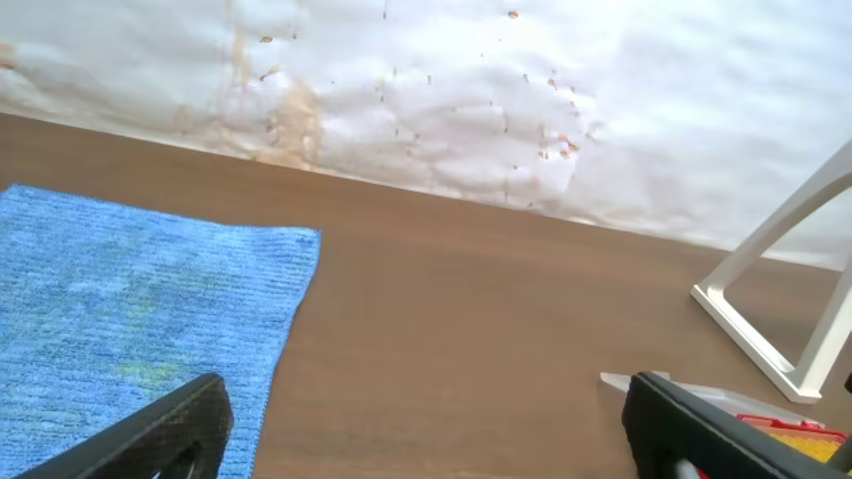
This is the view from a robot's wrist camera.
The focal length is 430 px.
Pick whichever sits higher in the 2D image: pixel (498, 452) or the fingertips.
the fingertips
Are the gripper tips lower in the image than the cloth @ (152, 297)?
yes
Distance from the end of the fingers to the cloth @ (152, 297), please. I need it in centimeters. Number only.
31.3
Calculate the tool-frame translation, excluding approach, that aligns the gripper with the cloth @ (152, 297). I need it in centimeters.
21.8 to the left, 11.4 down
